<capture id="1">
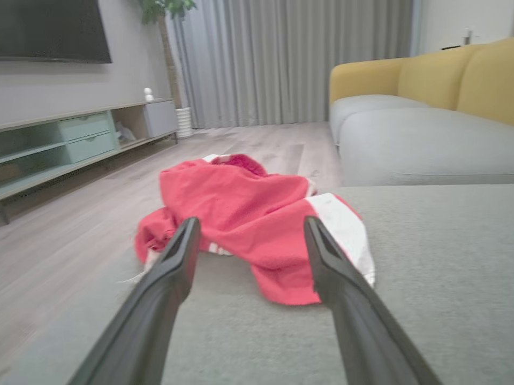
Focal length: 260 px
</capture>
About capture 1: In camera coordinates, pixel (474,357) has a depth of 0.17 m.
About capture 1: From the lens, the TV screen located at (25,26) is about 1.64 m away.
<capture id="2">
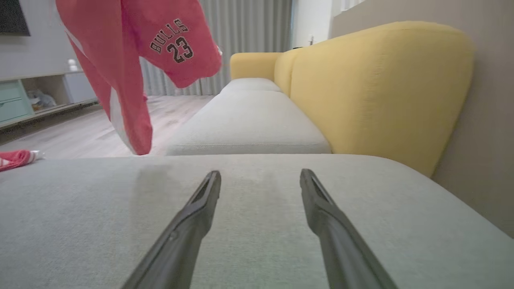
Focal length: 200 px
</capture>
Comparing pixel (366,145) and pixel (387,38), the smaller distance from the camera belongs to pixel (387,38).
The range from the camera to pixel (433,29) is 0.47 m.
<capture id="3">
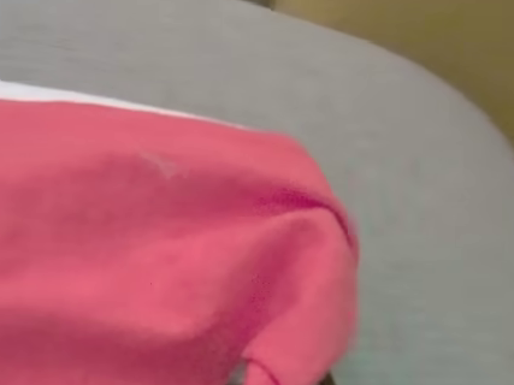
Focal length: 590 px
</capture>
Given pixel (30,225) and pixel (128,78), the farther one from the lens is pixel (128,78).
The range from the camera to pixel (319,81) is 0.30 m.
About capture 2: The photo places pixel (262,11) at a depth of 3.05 m.
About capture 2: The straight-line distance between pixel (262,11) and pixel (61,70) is 2.87 m.
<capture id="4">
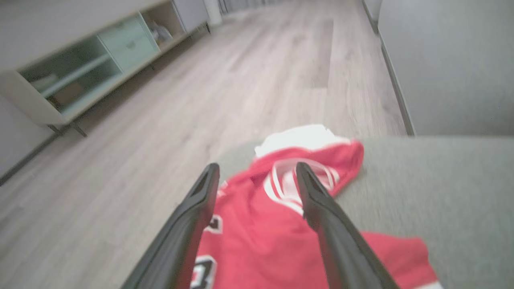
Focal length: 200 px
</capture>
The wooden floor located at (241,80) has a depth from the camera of 1.30 m.
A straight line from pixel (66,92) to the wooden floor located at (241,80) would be 1.23 m long.
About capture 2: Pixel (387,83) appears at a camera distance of 0.51 m.
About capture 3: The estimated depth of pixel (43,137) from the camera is 0.18 m.
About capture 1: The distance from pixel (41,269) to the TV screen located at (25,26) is 1.70 m.
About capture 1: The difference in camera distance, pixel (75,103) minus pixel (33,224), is 0.76 m.
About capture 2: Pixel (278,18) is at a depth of 3.10 m.
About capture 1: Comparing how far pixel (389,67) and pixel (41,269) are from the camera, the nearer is pixel (41,269).
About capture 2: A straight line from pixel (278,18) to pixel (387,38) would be 3.26 m long.
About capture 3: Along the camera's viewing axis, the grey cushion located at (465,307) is 0.22 m out.
